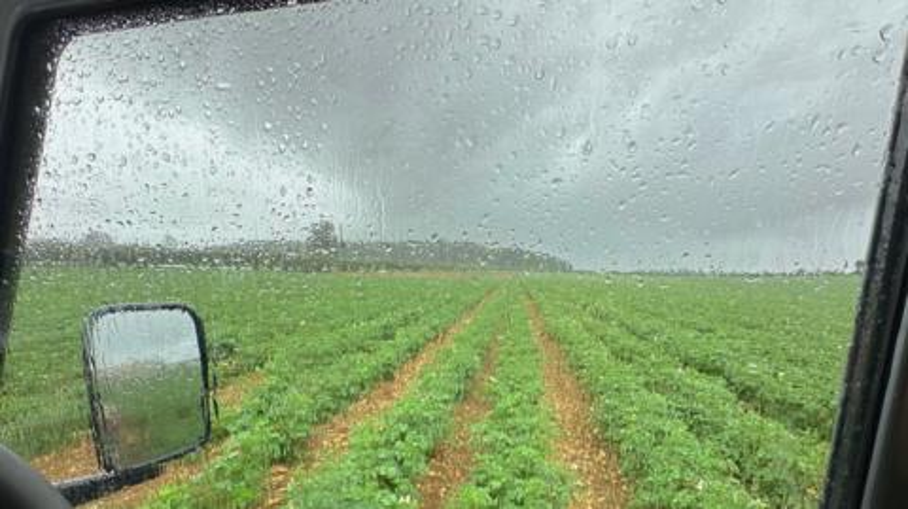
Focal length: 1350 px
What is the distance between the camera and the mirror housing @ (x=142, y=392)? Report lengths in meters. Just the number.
2.19
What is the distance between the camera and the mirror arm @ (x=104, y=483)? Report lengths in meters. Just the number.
2.07
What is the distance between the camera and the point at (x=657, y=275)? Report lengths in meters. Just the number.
1.87
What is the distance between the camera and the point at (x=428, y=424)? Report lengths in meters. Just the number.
2.71
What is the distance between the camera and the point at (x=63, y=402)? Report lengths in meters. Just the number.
2.34
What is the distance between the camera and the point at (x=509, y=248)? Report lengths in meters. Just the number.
1.97
